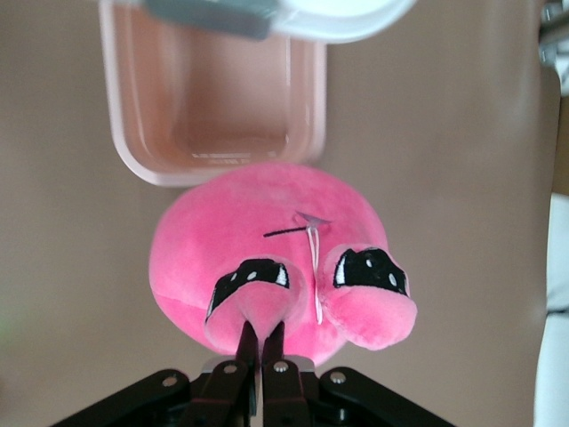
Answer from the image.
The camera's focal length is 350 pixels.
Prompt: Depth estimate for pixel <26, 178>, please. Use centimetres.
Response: Somewhere near 50.4 cm.

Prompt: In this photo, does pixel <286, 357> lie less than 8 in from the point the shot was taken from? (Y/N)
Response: Y

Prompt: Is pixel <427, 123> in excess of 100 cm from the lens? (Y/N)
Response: N

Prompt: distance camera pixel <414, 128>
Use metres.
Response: The depth is 0.530 m.

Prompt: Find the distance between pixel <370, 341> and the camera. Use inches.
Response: It's 6.7 in away.

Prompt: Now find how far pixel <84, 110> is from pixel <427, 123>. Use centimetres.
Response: The distance is about 51.1 cm.

